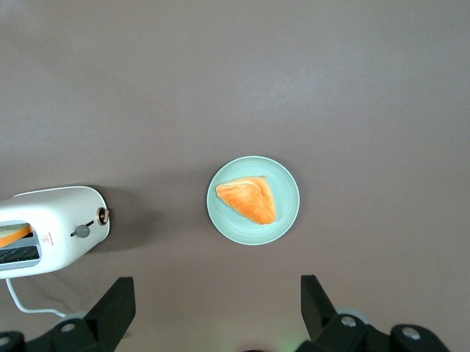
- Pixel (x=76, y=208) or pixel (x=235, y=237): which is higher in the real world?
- pixel (x=76, y=208)
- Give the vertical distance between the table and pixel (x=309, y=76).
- 0.0 centimeters
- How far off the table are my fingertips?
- 47.6 centimeters
